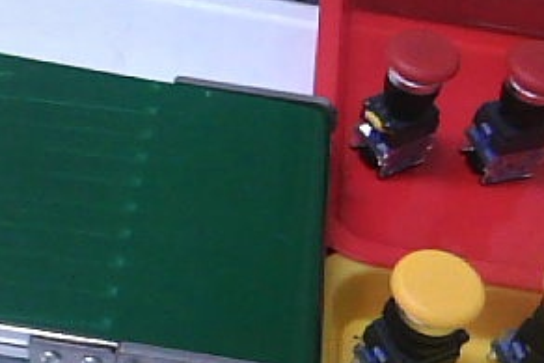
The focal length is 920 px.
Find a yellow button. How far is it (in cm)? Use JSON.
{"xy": [436, 287], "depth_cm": 36.3}
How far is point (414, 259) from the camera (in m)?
0.373
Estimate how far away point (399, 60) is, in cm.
45.2
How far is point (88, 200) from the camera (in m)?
0.384
